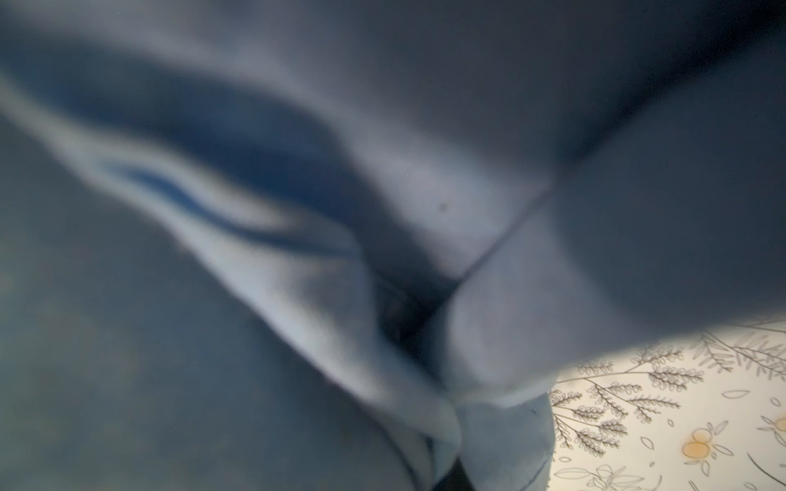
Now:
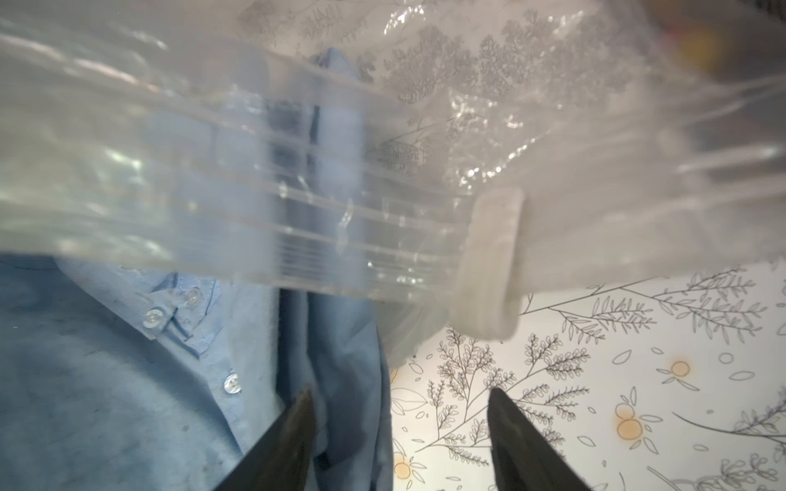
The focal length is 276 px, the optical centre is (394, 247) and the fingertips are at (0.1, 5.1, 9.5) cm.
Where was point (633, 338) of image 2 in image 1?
[760, 383]
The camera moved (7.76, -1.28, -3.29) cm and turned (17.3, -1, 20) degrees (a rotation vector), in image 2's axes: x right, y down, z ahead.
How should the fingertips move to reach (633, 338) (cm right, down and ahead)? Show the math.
Match in image 1: (760, 383)
Lens distortion: small
Corrected for the turn = (760, 383) rotated by (-17.3, 1, -20) degrees = (871, 337)
Disparity in x = 871 - 633 = 238 px
Pixels from centre = 871 - 394 = 477 px
Depth = (focal length × move right - pixels from centre × move ahead) / disparity = (276 × 7.76 - 477 × (-3.29)) / 238 = (2141.76 - (-1569.33)) / 238 = 3711.09 / 238 = 15.6 cm
Right of the camera ≈ 13.6 cm
Down from the camera ≈ 4.9 cm
From the fingertips = (right, down, depth) - fingertips = (13.6, 4.9, 15.6) - (0.1, 5.1, 9.5) = (13.5, -0.2, 6.1) cm
Would closing now pinch that exact spot? no
